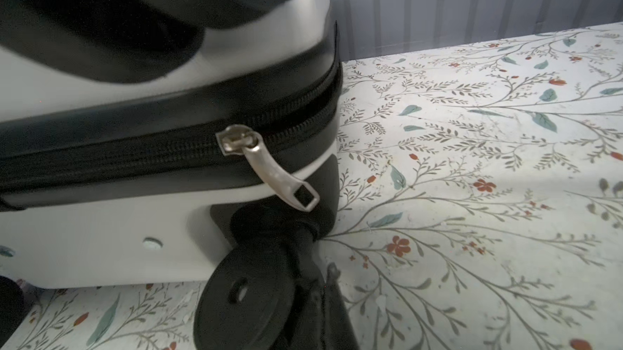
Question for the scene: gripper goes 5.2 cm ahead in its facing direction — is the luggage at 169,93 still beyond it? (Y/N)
N.
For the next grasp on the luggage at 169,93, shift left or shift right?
left
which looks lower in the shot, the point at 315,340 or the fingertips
The point at 315,340.
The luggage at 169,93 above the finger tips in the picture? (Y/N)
Y.
